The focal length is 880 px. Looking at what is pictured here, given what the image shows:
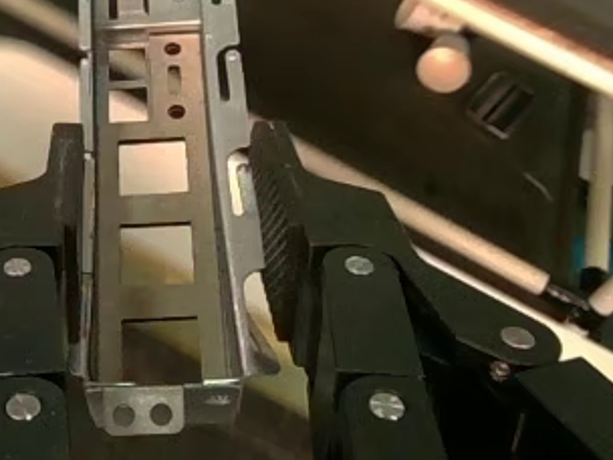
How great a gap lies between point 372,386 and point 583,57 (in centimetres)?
89.1

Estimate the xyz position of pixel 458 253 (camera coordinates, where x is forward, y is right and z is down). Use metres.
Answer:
(1.202, 0.187, 0.027)

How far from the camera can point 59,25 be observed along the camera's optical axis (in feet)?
3.671

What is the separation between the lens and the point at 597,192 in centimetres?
134.6

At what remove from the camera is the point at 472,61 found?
152.9 cm

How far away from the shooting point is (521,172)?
4.588 feet

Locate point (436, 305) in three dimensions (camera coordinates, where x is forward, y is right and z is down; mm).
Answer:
(121, 16, 10)

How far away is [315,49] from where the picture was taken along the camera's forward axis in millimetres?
1362

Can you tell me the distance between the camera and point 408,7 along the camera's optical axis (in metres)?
1.507

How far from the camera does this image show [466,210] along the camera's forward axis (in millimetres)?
1277

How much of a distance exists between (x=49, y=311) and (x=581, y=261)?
1.254m

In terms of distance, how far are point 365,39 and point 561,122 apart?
353mm

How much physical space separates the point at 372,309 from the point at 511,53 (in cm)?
156.1

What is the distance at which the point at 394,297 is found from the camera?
11.8cm

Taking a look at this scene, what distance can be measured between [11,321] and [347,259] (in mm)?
47

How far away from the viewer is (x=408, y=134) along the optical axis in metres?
1.326

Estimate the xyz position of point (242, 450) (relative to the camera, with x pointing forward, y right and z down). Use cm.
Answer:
(40.3, -3.0, 9.8)
